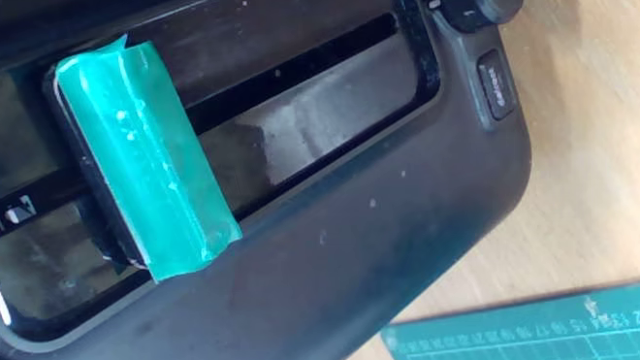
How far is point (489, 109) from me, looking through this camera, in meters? ~0.283 meters
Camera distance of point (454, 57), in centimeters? ~27.1 centimeters
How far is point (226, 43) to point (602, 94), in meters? ~0.175 meters
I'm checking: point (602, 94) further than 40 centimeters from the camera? Nope
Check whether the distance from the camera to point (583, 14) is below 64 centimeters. Yep
